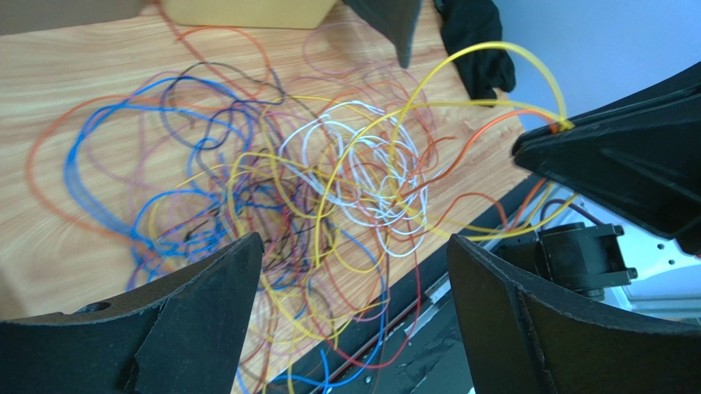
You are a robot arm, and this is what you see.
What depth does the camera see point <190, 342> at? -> 0.086 m
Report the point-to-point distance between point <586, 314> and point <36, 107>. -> 0.364 m
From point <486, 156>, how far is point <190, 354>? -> 0.552 m
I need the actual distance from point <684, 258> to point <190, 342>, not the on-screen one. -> 0.458 m
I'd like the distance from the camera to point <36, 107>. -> 0.269 m
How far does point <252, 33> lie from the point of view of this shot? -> 0.393 m
